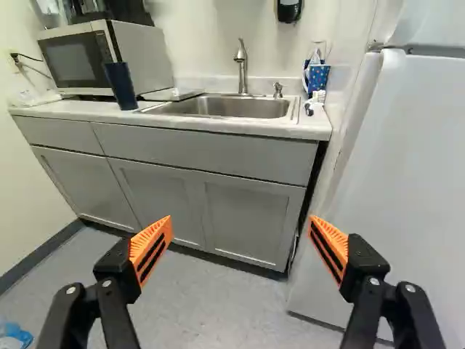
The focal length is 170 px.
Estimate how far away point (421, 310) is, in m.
0.086
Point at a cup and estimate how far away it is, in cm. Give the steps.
Location: (121, 87)
Edges: (112, 88), (132, 83)
Span in pixels = √((132 − 112)² + (88 − 83)²) = 21 px
True span ≈ 7.5 cm
Depth = focal length × true span ÷ span in pixels = 170 × 7.5 ÷ 21 = 60.7 cm
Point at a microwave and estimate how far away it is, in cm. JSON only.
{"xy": [105, 59], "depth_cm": 71.8}
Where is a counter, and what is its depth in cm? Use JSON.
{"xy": [69, 109], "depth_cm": 75.2}
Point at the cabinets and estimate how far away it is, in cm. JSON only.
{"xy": [160, 197], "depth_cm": 81.1}
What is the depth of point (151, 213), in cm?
90.1
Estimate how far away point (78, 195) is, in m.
1.040
